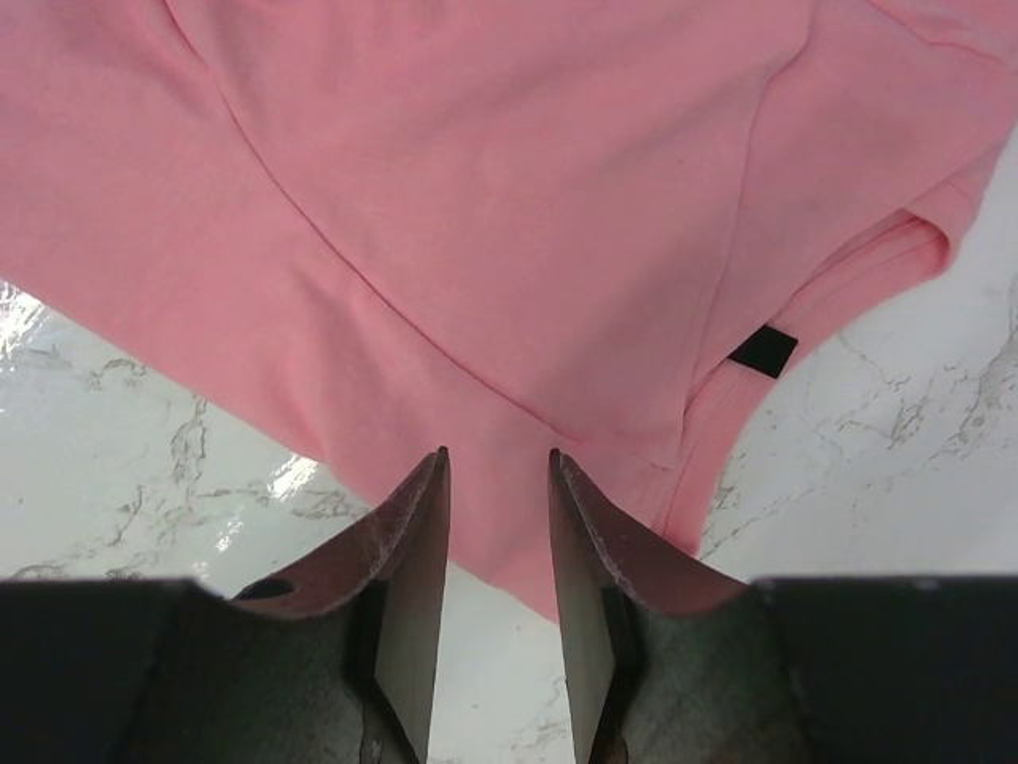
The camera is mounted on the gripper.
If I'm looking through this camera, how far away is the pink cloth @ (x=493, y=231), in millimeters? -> Looks like 203 mm.
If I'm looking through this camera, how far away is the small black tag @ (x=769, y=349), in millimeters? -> Looks like 220 mm.
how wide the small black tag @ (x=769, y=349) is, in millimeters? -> The small black tag @ (x=769, y=349): about 17 mm.
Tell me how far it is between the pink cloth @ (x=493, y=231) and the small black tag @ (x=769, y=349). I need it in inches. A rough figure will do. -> Best guess: 4 in.
